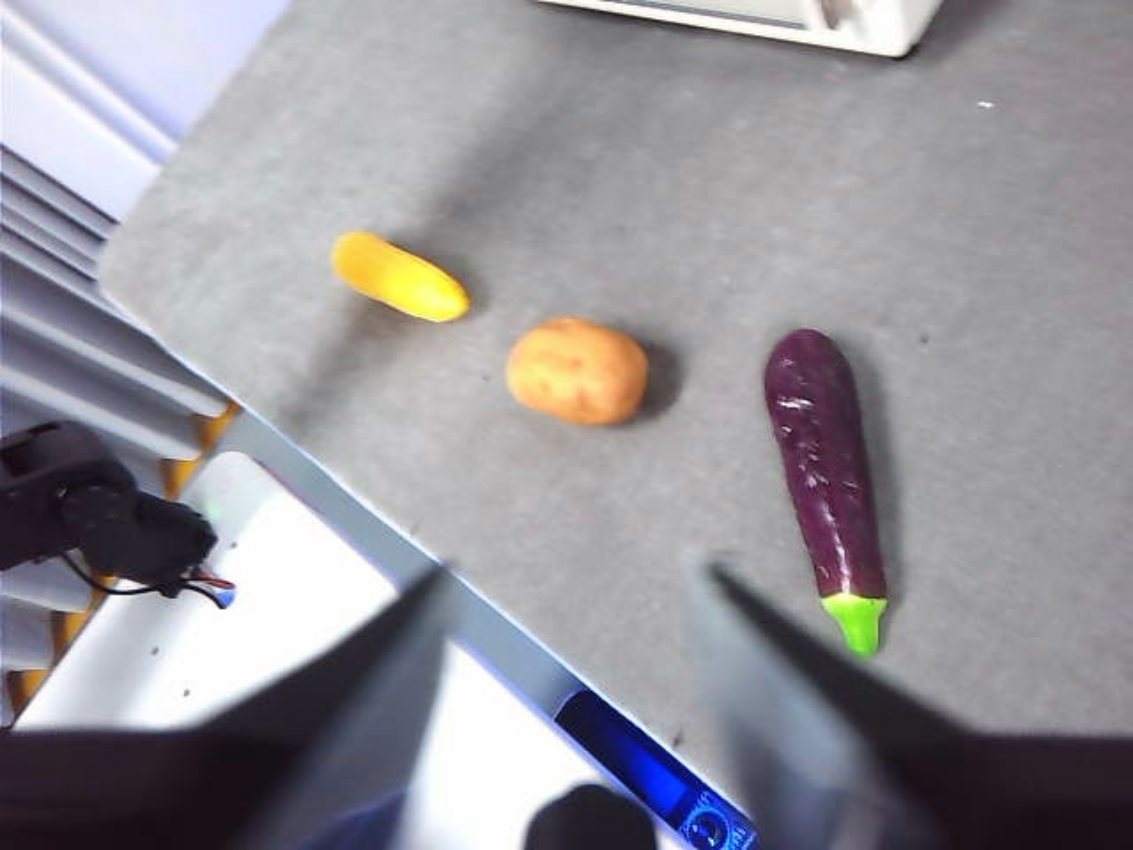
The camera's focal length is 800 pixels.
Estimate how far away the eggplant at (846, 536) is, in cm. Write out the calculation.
True span ≈ 16.6 cm
Endpoints: (795, 330), (874, 649)
Span in the image = √((874 − 795)² + (649 − 330)²) = 329 px
Distance from the camera = focal length × true span ÷ span in the image = 800 × 16.6 ÷ 329 = 40.4 cm
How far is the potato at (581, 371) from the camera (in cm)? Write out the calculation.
True span ≈ 8.4 cm
Endpoints: (514, 348), (642, 393)
Span in the image = √((642 − 514)² + (393 − 348)²) = 136 px
Distance from the camera = focal length × true span ÷ span in the image = 800 × 8.4 ÷ 136 = 49.4 cm
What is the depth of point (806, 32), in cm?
50.3
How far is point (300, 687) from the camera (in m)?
0.086
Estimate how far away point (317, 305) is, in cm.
65.3
